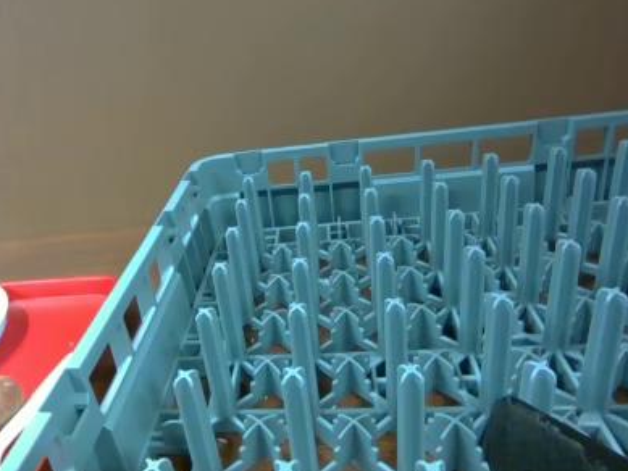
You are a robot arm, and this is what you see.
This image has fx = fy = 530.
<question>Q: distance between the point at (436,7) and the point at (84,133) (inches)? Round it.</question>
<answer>16in.</answer>
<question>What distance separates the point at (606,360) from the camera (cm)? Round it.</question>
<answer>31cm.</answer>
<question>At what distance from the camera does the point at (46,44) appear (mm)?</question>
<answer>532mm.</answer>
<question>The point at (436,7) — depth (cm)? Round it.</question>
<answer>54cm.</answer>
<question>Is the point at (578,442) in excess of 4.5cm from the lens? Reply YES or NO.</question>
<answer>YES.</answer>
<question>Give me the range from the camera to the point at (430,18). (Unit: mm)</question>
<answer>548mm.</answer>
